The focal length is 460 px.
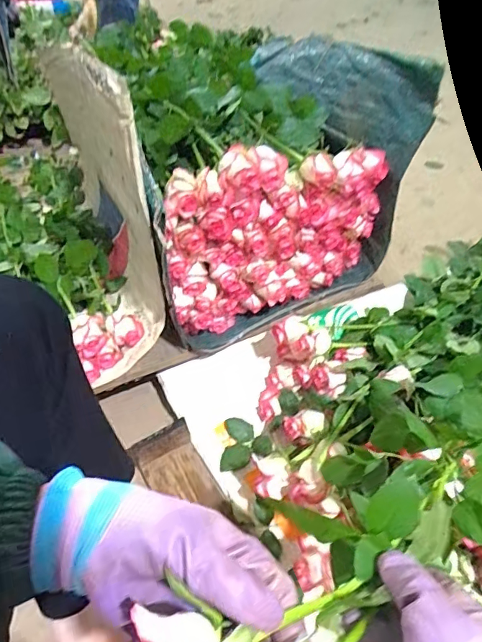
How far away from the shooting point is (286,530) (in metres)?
0.64

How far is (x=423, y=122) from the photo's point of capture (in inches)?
26.61

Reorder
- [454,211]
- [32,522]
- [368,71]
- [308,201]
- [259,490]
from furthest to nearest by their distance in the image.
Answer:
[454,211] → [368,71] → [308,201] → [259,490] → [32,522]

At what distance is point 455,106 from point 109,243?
1.25 metres

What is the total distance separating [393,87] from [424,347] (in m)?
0.41

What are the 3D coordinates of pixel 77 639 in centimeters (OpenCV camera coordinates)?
(-15.7, 30.7, 44.7)

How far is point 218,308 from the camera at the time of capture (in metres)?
0.71

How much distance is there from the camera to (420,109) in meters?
0.68

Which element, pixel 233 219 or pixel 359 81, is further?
pixel 359 81

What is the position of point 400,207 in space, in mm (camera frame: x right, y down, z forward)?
(404, -288, 1172)

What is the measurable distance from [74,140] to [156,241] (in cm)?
60.0

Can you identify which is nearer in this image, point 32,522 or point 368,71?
point 32,522

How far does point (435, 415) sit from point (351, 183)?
353 millimetres

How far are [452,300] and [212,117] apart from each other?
46.4 cm

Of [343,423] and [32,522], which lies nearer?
[32,522]

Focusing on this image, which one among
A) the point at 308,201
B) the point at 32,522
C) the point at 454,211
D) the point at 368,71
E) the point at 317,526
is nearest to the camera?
the point at 32,522

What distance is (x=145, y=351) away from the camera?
2.285ft

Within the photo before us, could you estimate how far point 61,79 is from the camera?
0.81 m

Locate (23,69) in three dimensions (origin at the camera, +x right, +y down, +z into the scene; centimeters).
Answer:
(-61.7, -71.6, 131.7)

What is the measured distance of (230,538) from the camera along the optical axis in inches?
11.23

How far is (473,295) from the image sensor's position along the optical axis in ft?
2.42

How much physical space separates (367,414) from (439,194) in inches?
32.98

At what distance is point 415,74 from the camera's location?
0.68m
